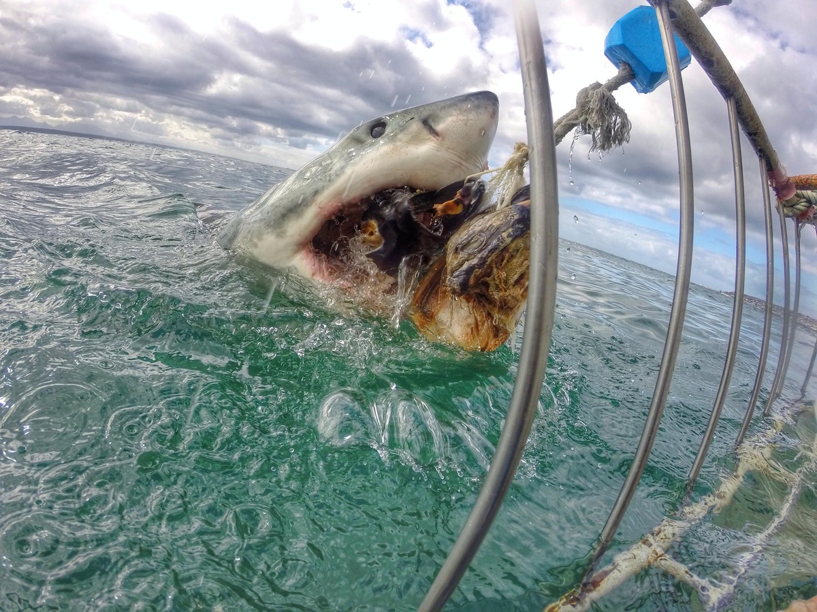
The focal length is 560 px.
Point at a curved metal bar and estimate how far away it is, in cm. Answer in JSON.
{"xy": [739, 293], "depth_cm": 101.8}
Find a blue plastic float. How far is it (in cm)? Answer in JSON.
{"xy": [642, 48], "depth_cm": 92.7}
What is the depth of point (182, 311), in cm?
120.0
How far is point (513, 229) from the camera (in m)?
0.825
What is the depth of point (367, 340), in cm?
111.4
